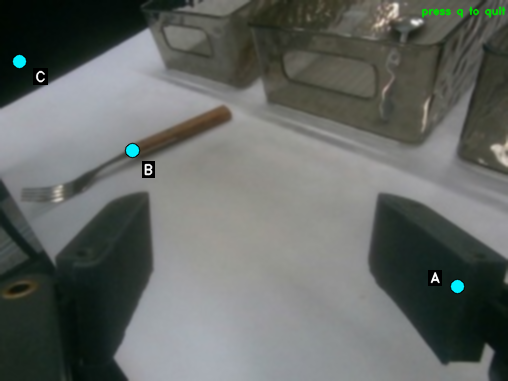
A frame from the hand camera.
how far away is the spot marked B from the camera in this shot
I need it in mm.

310

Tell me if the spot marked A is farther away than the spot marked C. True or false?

false

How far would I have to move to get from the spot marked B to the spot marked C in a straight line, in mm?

982

